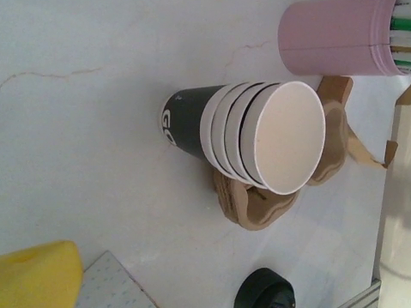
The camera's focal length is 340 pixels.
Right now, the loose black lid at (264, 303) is 41.4 cm from the gripper tips.
